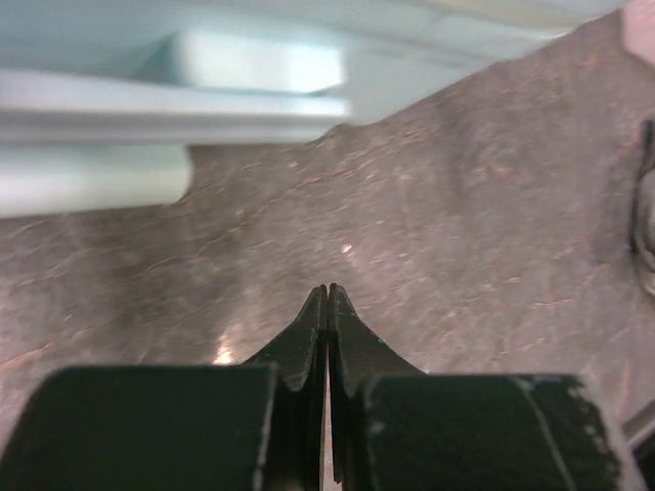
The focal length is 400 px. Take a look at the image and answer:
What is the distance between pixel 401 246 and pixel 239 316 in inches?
4.29

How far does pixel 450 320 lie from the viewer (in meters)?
0.266

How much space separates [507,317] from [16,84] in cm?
30.7

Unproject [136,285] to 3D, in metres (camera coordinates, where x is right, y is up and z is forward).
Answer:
(-0.081, -0.016, 0.165)

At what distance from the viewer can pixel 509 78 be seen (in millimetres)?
324

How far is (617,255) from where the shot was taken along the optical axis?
41.1 cm

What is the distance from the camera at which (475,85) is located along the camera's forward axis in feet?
0.982

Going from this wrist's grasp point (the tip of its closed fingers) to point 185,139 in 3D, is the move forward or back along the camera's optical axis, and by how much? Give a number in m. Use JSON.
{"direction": "back", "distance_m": 0.041}

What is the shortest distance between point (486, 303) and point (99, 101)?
0.270m

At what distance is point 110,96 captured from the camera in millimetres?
80

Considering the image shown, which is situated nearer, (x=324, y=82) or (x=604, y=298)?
(x=324, y=82)

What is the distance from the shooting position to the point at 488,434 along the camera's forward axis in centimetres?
3.1

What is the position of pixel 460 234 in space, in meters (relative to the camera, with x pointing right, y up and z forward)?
(0.088, 0.008, 0.277)

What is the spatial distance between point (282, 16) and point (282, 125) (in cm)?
2.8

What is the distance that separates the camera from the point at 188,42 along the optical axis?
0.295ft

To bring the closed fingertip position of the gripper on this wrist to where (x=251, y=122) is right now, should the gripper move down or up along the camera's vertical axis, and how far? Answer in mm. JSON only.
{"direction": "up", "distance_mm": 51}

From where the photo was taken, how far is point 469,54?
13.0cm

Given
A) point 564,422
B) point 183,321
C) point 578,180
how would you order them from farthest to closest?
1. point 578,180
2. point 183,321
3. point 564,422

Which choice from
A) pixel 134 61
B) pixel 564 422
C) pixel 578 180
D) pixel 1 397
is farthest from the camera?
pixel 578 180

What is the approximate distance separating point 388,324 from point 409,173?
9.6 centimetres

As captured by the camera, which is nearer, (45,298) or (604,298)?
(45,298)

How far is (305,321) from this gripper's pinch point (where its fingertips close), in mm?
43

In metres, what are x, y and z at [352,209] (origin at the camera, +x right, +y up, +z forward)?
(0.011, 0.021, 0.228)

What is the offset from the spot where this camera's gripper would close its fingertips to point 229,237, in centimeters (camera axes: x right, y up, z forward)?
(-4.7, 2.3, 3.9)

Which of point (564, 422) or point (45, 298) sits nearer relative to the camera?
point (564, 422)

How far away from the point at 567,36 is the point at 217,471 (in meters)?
0.484

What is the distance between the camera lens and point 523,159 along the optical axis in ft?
1.074
